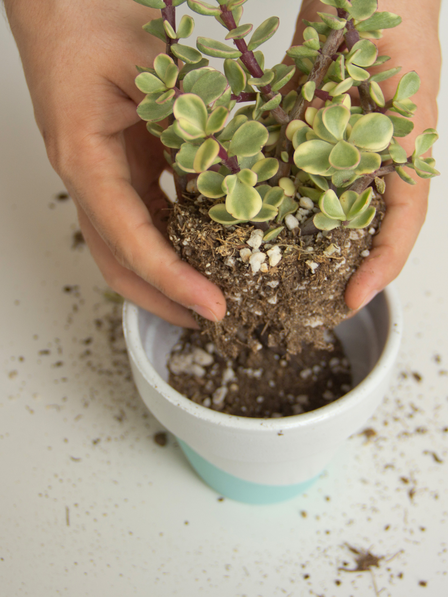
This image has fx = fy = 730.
What's the distance from my viewpoint to the white pot at 261,439? -> 262 mm
What's the grasp width for the pot rim? -> 89 mm
need width of the white pot at 261,439 -> 88 mm
Depth estimate for the pot rim, please. -> 258 mm
Work out how far the white pot at 261,439 is from the pot rim at 266,422. -> 8 mm
